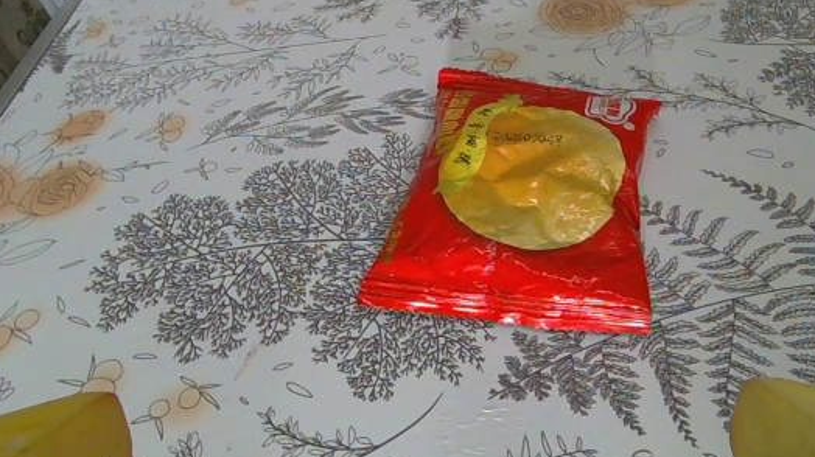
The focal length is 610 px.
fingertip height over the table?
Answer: 7 centimetres
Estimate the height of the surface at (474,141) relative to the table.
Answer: 2 centimetres
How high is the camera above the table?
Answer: 17 centimetres
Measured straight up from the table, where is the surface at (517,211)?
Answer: 2 centimetres
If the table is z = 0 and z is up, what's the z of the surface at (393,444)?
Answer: 0 centimetres
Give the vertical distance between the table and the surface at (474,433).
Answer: 0 centimetres
